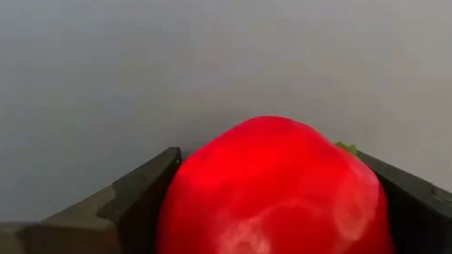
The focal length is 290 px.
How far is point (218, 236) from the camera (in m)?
0.064
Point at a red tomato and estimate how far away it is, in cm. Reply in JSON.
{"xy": [274, 206], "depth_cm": 6.4}
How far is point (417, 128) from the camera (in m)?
0.154
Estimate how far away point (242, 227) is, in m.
0.063
